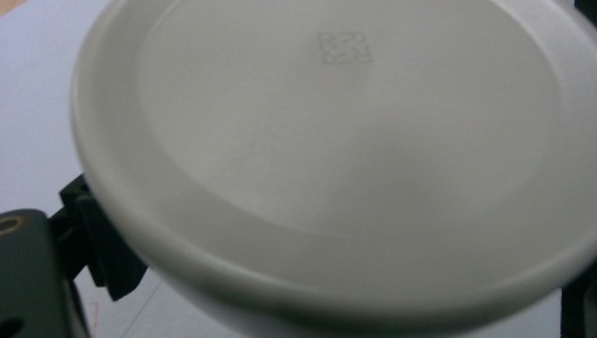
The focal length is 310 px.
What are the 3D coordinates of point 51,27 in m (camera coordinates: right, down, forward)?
(-0.239, -0.137, 0.293)

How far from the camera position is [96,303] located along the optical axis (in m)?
0.17

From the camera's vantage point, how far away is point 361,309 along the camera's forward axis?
0.06m

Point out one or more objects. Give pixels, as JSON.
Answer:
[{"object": "lid", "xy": [338, 141]}]

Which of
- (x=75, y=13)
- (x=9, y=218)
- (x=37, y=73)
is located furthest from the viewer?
(x=75, y=13)

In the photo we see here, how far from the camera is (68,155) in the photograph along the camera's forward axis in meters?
0.21

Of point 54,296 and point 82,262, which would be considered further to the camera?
point 82,262

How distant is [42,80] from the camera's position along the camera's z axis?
0.836ft

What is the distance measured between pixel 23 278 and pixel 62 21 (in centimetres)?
34.2

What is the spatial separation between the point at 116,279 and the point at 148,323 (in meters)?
0.10

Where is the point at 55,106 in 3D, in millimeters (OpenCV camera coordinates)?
(-192, -50, 240)

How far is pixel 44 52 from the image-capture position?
10.75 inches

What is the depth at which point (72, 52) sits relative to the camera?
0.894ft

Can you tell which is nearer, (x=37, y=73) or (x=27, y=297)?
(x=27, y=297)

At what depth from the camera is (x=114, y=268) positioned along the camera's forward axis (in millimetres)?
78

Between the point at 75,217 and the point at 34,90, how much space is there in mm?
249

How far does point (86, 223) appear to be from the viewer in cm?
7.3
